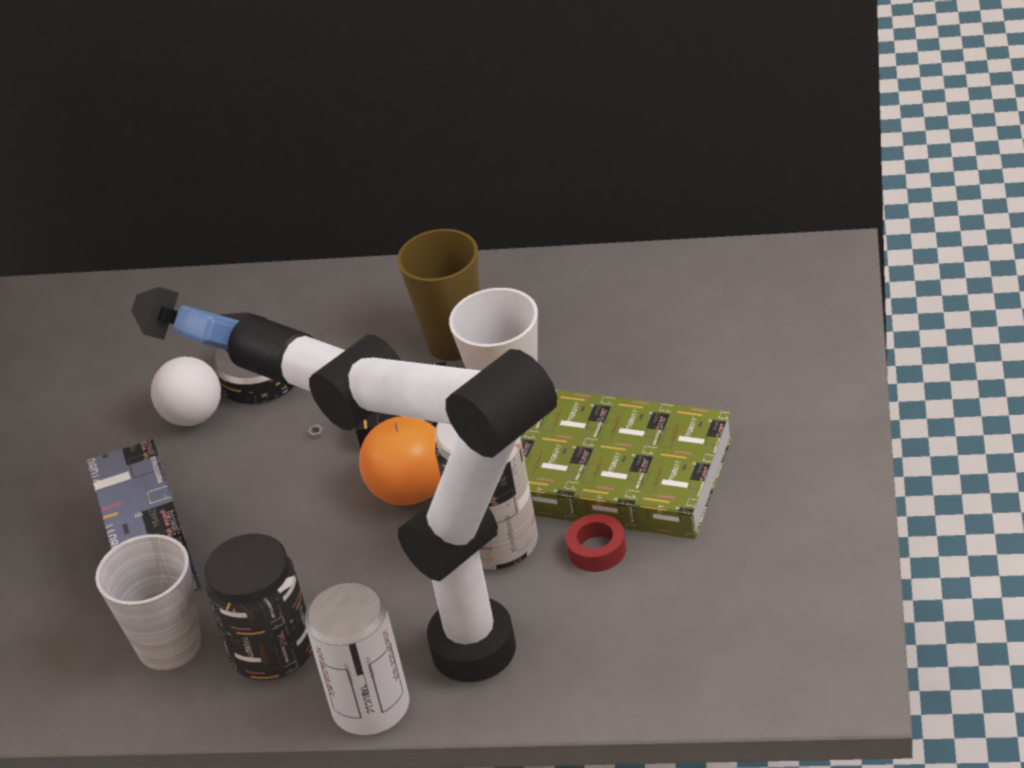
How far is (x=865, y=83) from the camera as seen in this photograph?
2269mm

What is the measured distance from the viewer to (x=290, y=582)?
1833mm

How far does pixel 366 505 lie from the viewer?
2023 millimetres

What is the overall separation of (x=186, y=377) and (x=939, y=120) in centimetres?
174.8

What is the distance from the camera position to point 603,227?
95.43 inches

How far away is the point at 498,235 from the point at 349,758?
78.9cm

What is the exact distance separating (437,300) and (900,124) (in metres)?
1.587

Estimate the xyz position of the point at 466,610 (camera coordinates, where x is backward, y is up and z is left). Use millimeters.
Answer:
(-1808, -185, 37)

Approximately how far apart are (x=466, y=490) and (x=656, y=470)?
0.338 meters

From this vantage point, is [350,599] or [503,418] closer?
[503,418]

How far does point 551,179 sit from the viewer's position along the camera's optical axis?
2385 mm

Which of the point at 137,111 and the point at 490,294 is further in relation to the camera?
the point at 137,111

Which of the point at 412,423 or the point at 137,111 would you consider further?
the point at 137,111

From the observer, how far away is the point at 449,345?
2138 millimetres

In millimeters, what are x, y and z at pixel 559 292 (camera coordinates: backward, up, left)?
(-2210, 92, -48)

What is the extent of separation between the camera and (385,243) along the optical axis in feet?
8.082

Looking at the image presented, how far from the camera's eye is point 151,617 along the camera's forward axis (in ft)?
6.062
